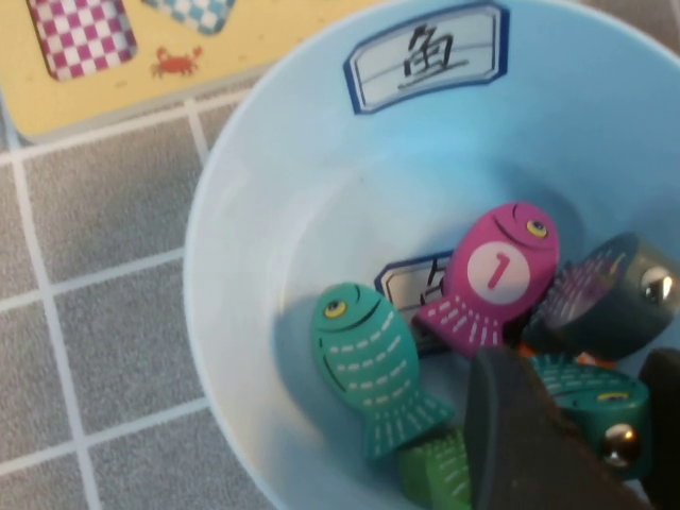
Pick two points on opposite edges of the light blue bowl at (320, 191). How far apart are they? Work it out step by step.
Actual span ≈ 12.2 cm
Opposite edges: (214, 410), (621, 24)
Span in the image = √((621 − 214)² + (410 − 24)²) = 561 px
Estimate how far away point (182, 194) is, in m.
0.195
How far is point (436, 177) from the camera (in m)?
0.189
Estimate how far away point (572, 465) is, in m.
0.074
